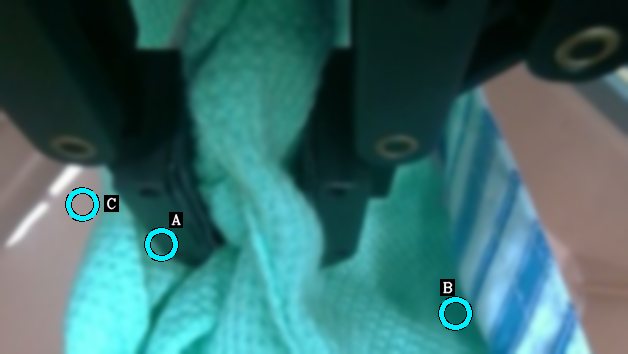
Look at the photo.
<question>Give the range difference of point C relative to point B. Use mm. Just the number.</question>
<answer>97</answer>
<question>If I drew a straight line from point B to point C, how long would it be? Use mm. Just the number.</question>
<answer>160</answer>
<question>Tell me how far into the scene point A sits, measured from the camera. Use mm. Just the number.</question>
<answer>98</answer>
